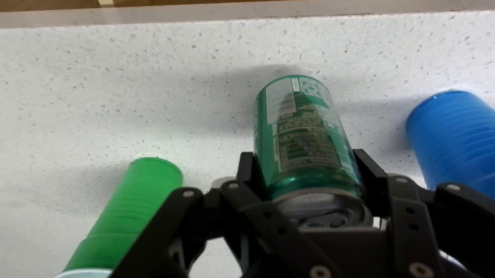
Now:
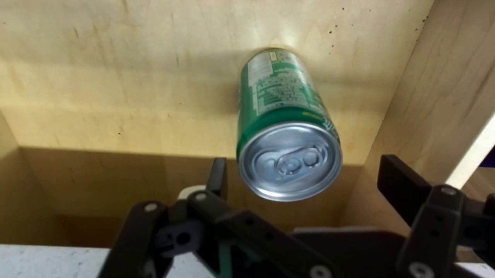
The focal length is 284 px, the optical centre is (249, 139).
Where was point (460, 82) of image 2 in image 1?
out of view
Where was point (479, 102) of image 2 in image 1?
out of view
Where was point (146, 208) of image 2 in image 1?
on the gripper
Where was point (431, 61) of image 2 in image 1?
out of view
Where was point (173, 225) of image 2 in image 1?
on the gripper
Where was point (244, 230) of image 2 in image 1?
on the gripper
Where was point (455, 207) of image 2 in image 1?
on the gripper
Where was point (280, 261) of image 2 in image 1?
on the gripper
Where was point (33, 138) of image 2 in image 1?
out of view
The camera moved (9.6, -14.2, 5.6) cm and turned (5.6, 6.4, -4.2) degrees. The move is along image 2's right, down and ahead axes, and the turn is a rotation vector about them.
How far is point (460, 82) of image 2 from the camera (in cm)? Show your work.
Match in image 1: out of view, so can't triangulate
Depth ≈ 16.0 cm
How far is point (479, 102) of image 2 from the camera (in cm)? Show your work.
Match in image 1: out of view, so can't triangulate
Depth ≈ 14.6 cm
